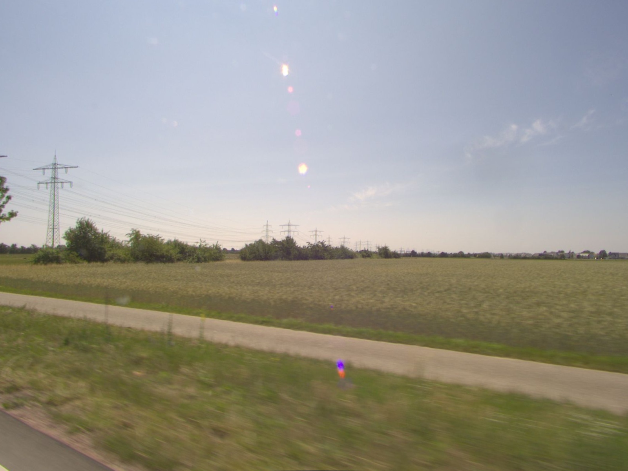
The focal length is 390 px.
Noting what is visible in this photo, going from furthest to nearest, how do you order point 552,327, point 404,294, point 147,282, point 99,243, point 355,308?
1. point 99,243
2. point 147,282
3. point 404,294
4. point 355,308
5. point 552,327

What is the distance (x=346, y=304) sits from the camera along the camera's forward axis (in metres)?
13.2

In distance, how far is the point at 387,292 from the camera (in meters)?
16.8

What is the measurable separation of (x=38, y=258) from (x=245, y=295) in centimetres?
4255

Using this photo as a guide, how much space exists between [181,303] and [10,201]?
8.47 meters

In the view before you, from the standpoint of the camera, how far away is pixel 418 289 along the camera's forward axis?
59.7 ft

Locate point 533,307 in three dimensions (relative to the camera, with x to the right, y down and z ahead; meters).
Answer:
(7.26, 2.29, 12.62)

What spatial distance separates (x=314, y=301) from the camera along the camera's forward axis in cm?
1416

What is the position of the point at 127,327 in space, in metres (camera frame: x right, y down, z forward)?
(-5.84, 2.77, 12.06)

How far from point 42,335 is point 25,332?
1.31 ft

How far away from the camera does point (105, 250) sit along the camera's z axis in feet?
159

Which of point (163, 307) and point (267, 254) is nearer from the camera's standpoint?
point (163, 307)

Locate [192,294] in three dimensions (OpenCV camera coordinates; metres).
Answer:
(-5.43, 2.53, 17.30)

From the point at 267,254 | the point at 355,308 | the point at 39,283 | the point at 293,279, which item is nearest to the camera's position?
the point at 355,308

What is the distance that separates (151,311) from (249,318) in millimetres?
5041

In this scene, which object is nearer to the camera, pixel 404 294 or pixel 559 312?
pixel 559 312

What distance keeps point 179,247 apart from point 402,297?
169 ft

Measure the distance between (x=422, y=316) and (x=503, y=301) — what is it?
3.76 m

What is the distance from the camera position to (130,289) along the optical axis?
19995 mm

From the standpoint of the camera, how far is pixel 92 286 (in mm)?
21757

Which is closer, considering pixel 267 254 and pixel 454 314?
pixel 454 314

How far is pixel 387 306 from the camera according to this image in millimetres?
12835

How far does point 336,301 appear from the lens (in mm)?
13708
